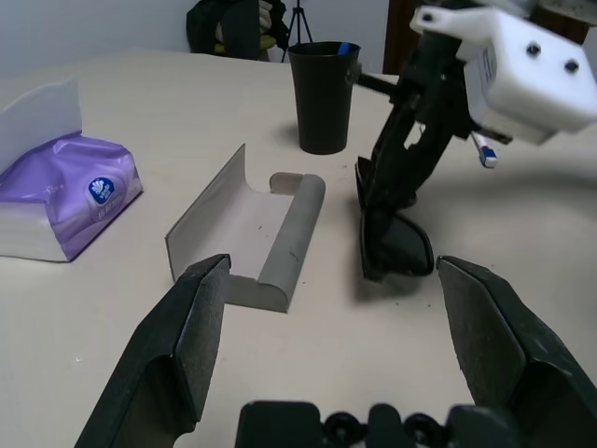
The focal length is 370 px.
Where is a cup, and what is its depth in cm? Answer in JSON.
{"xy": [322, 88], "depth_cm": 39.0}
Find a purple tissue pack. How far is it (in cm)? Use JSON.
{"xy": [67, 182], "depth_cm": 29.8}
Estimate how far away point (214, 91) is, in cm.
68.3
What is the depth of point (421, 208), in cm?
33.9
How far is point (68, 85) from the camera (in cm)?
30.8
